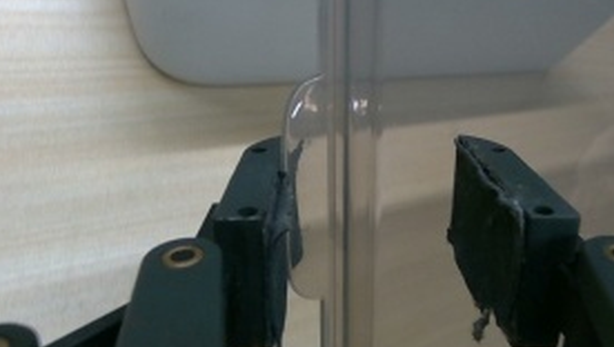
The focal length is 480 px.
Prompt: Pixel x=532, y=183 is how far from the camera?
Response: Depth: 80 mm.

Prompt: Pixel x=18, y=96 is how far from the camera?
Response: Depth: 189 mm.

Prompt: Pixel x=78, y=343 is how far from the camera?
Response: Depth: 66 mm.

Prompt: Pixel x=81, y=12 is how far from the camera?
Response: Depth: 222 mm.

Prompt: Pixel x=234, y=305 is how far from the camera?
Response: Depth: 76 mm.

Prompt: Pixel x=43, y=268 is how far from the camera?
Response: Depth: 161 mm.

